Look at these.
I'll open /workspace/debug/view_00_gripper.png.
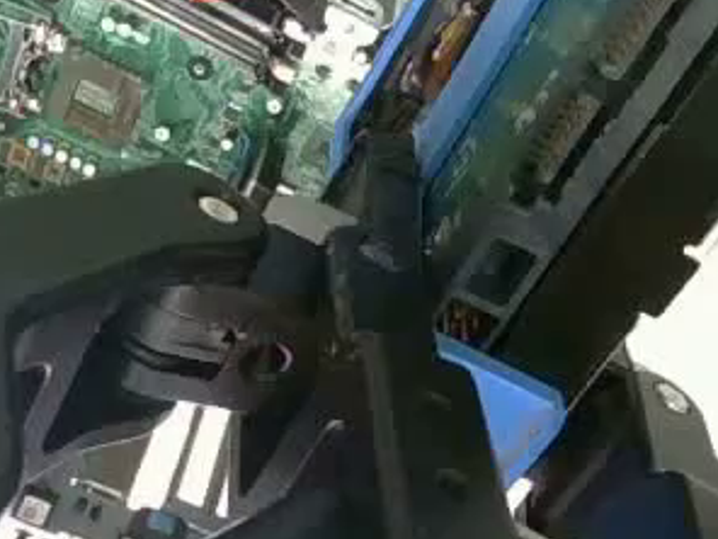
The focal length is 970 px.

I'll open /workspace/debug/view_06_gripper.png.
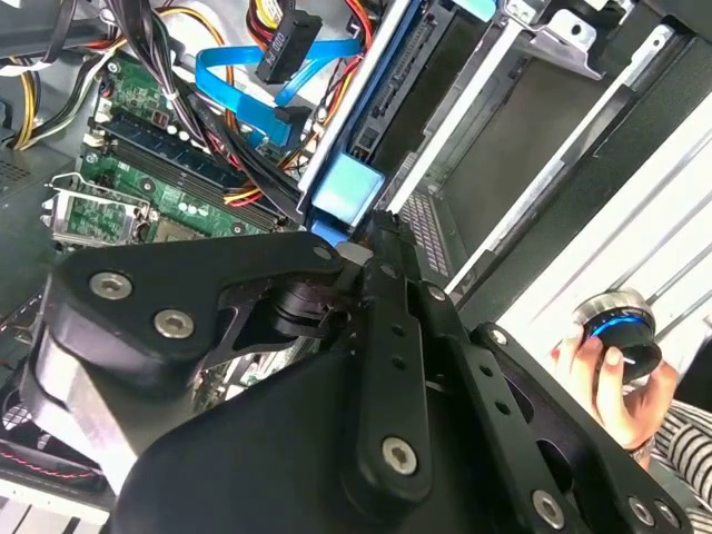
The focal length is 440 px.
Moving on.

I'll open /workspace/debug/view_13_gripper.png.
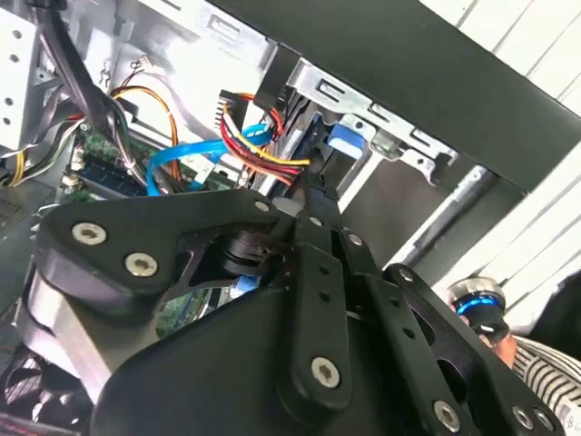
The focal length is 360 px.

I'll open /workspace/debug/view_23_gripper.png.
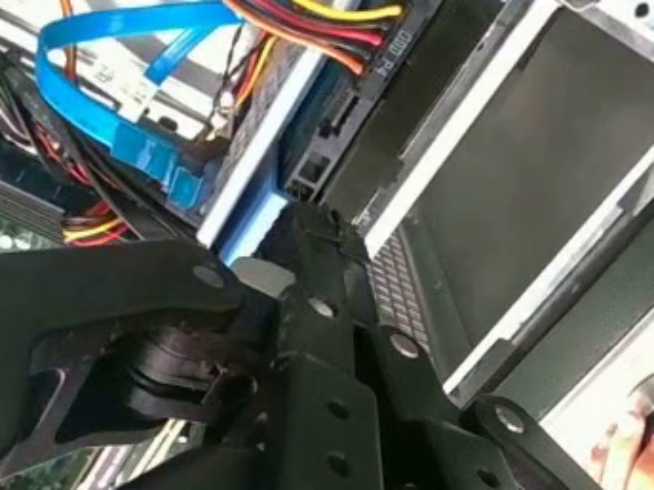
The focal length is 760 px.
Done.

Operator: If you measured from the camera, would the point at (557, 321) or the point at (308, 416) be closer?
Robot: The point at (308, 416).
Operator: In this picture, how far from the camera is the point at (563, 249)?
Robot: Around 19.3 centimeters.
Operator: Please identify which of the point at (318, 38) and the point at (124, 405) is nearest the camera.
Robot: The point at (124, 405).
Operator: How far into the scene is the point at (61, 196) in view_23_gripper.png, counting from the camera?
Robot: Around 31.5 centimeters.
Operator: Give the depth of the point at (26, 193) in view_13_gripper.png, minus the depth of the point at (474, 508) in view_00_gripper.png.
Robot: 25.8 centimeters.
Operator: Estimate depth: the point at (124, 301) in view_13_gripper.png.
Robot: Around 6.5 centimeters.
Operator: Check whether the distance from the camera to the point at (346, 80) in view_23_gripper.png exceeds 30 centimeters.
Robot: No.
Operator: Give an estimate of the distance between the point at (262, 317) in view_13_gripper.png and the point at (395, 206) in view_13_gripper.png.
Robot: Around 19.4 centimeters.
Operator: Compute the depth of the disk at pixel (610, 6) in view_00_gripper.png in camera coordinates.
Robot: Around 10.2 centimeters.
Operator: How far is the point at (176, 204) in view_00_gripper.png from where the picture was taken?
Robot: Around 10.8 centimeters.
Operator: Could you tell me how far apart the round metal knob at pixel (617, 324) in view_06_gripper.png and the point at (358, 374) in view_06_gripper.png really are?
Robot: Around 37.6 centimeters.
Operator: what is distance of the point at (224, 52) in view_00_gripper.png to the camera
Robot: Around 44.6 centimeters.
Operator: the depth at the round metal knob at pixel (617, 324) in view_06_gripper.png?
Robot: Around 37.6 centimeters.
